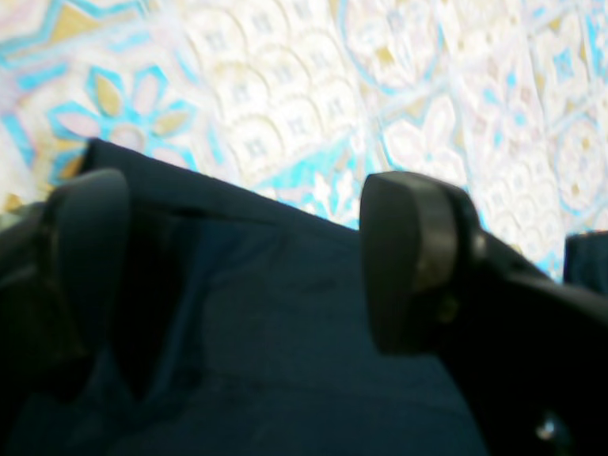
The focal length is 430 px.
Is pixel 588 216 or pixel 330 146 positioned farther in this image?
pixel 588 216

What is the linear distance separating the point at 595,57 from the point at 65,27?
424 millimetres

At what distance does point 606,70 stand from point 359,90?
0.29 meters

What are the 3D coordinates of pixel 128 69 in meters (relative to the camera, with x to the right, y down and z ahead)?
(-0.077, -0.070, 0.181)

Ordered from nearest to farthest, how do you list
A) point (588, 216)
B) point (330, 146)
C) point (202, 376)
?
point (202, 376) → point (330, 146) → point (588, 216)

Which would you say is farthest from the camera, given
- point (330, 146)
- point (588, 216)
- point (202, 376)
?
point (588, 216)

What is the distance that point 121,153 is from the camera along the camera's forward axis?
0.18 meters

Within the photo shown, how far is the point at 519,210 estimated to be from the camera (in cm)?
34.5

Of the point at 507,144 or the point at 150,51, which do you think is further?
the point at 507,144

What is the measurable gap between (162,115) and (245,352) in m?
0.11

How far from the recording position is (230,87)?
0.682ft

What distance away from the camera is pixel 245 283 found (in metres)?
0.21

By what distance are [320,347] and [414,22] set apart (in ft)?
0.67

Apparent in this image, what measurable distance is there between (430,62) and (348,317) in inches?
6.93

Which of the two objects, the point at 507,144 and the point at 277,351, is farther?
the point at 507,144

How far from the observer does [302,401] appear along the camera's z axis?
8.33 inches

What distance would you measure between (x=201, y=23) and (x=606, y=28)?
1.269 feet

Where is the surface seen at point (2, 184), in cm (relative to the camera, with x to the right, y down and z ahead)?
(-11.8, -1.7, 15.6)

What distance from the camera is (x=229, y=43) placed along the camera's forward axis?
0.21 meters

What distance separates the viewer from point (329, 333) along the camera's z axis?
208 millimetres

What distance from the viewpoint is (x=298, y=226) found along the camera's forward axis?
8.72 inches

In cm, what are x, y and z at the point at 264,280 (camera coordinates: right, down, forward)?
(-2.0, 2.6, 20.8)

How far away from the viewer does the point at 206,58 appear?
0.20m
